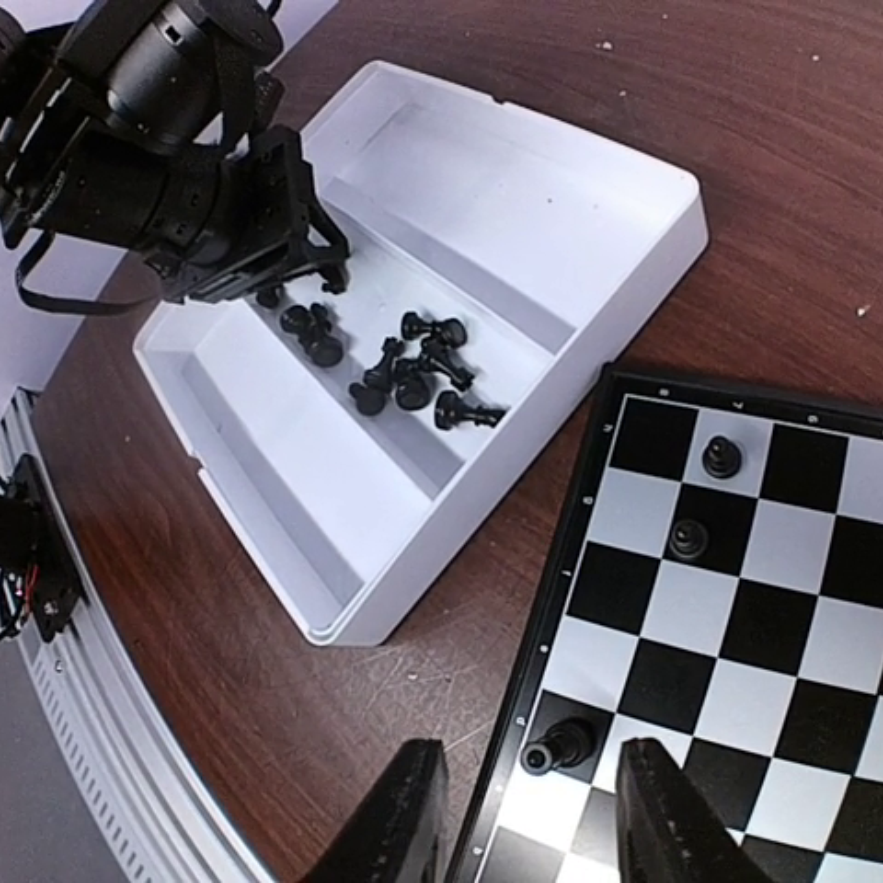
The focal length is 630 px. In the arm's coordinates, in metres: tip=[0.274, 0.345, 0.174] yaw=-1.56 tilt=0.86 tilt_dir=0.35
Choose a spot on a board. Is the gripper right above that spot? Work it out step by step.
Board: at (845, 670)
Spot straight below the gripper: (671, 709)
Offset right in the image ≈ 0.066 m
Offset up in the image ≈ 0.007 m
Image right, in the arm's axes = (cos(yaw), sin(yaw)) = (cos(-1.56), sin(-1.56)) = (0.011, -1.000)
Image up, in the arm's axes = (-sin(yaw), cos(yaw)) = (1.000, 0.011)
Move = offset right * image right + offset up * image up = 0.066 * (0.011, -1.000) + 0.007 * (1.000, 0.011) = (0.008, -0.066) m
Goal = tip + move = (0.274, 0.345) + (0.008, -0.066) = (0.282, 0.279) m
Distance to move = sqrt(0.008^2 + (-0.066)^2) = 0.066 m
Lined up (within 0.02 m)? 0.066 >= 0.02, so no
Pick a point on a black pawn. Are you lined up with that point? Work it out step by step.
Black pawn: at (722, 455)
Spot straight below the gripper: (671, 709)
Offset right in the image ≈ 0.028 m
Offset up in the image ≈ 0.092 m
Image right, in the arm's axes = (cos(yaw), sin(yaw)) = (cos(-1.56), sin(-1.56)) = (0.011, -1.000)
Image up, in the arm's axes = (-sin(yaw), cos(yaw)) = (1.000, 0.011)
Move = offset right * image right + offset up * image up = 0.028 * (0.011, -1.000) + 0.092 * (1.000, 0.011) = (0.092, -0.027) m
Goal = tip + move = (0.274, 0.345) + (0.092, -0.027) = (0.366, 0.318) m
Distance to move = sqrt(0.092^2 + (-0.027)^2) = 0.096 m
Lined up (within 0.02 m)? 0.096 >= 0.02, so no
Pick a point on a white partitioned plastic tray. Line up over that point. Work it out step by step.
White partitioned plastic tray: at (484, 212)
Spot straight below the gripper: (671, 709)
Offset right in the image ≈ -0.081 m
Offset up in the image ≈ 0.263 m
Image right, in the arm's axes = (cos(yaw), sin(yaw)) = (cos(-1.56), sin(-1.56)) = (0.011, -1.000)
Image up, in the arm's axes = (-sin(yaw), cos(yaw)) = (1.000, 0.011)
Move = offset right * image right + offset up * image up = -0.081 * (0.011, -1.000) + 0.263 * (1.000, 0.011) = (0.262, 0.084) m
Goal = tip + move = (0.274, 0.345) + (0.262, 0.084) = (0.536, 0.429) m
Distance to move = sqrt(0.262^2 + 0.084^2) = 0.275 m
Lined up to begin with (within 0.02 m)? 0.275 >= 0.02, so no
